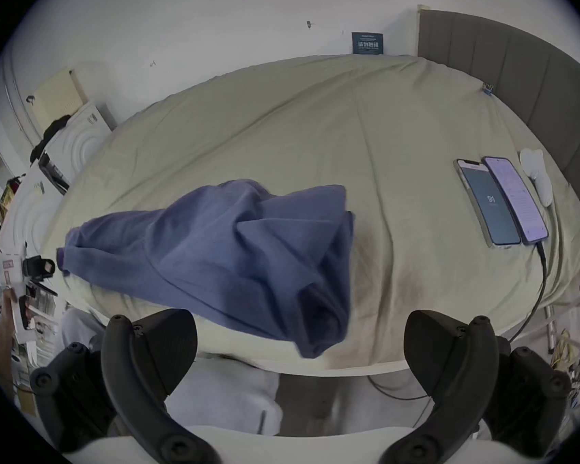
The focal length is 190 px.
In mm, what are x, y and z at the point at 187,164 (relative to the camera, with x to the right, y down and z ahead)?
(-187, -120, 309)

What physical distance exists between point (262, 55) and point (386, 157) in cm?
105.1

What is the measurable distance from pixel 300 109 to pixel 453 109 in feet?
1.113

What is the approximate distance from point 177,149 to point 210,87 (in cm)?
51.6

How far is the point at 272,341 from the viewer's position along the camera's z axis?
0.156m

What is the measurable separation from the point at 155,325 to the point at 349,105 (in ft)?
1.353

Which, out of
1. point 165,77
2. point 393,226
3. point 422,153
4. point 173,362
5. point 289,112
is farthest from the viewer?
point 165,77

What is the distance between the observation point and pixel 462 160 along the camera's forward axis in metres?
0.201

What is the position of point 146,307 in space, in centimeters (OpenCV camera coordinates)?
(-20.1, 10.7, 21.1)

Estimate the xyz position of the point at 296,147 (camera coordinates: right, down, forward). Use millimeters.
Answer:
(8, -124, 269)

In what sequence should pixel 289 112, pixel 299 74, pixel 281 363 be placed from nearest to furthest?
pixel 281 363 < pixel 289 112 < pixel 299 74

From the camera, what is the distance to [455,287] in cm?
13.7

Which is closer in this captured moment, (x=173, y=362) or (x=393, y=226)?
(x=173, y=362)

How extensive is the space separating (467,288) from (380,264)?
0.099 meters

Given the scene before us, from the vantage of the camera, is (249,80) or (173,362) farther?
(249,80)

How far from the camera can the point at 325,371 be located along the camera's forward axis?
0.143 metres

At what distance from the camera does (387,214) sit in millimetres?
188

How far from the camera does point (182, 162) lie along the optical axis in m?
0.317

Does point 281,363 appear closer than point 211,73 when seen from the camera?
Yes

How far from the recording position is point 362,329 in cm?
14.4

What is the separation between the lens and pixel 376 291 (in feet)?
0.508

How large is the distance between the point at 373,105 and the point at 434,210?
251 mm

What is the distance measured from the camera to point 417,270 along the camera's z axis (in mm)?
154
